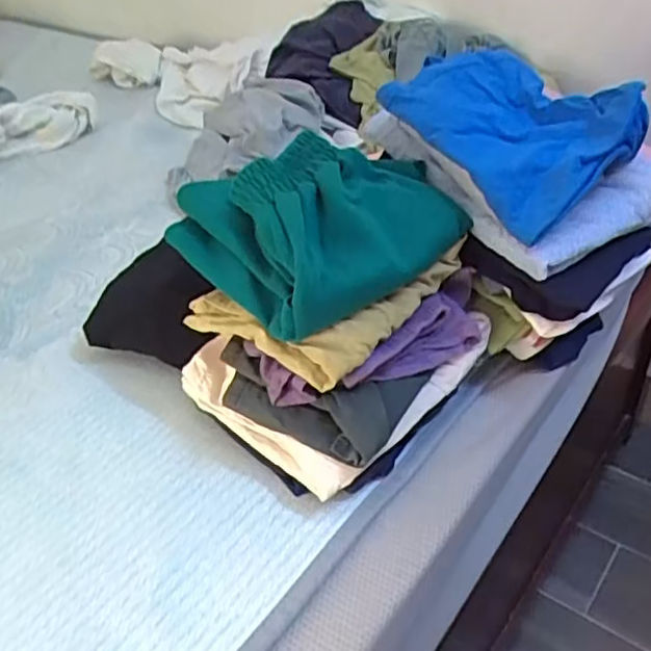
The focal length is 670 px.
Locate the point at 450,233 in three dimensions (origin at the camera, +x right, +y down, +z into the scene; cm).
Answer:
(10.4, -7.6, 55.4)

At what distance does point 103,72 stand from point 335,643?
4.028 feet

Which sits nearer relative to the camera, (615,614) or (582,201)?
(582,201)

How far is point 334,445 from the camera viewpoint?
1.616 ft

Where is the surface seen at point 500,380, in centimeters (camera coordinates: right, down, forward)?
(16.1, 5.0, 61.4)

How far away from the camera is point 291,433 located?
506mm

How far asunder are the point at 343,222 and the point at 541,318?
19.3 cm

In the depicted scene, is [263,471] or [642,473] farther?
[642,473]

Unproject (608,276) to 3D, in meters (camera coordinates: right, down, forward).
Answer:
(0.240, -0.042, 0.565)

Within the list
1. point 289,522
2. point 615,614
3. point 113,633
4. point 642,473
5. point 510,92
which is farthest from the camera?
point 642,473

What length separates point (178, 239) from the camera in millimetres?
538

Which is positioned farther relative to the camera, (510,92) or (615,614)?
(615,614)

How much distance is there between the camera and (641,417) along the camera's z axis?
1.21 m

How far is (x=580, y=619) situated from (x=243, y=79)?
96.1 centimetres

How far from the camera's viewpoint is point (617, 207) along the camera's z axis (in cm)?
55.3

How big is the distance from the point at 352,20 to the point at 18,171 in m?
0.58

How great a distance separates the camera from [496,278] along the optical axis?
56.5 cm

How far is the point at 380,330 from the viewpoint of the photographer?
494 millimetres

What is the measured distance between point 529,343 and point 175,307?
323 millimetres

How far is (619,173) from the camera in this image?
1.834ft

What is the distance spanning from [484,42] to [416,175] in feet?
1.93

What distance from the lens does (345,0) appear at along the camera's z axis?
1.10 meters

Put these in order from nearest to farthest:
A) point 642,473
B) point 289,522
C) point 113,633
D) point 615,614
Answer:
point 113,633
point 289,522
point 615,614
point 642,473
